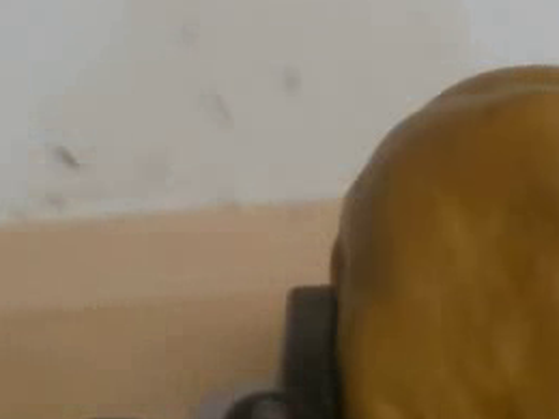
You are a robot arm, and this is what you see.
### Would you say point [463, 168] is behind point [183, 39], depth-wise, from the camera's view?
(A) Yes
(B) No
(B)

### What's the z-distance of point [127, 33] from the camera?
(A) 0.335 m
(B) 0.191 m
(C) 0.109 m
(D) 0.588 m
(A)

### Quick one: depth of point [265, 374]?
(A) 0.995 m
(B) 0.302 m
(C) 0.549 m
(B)

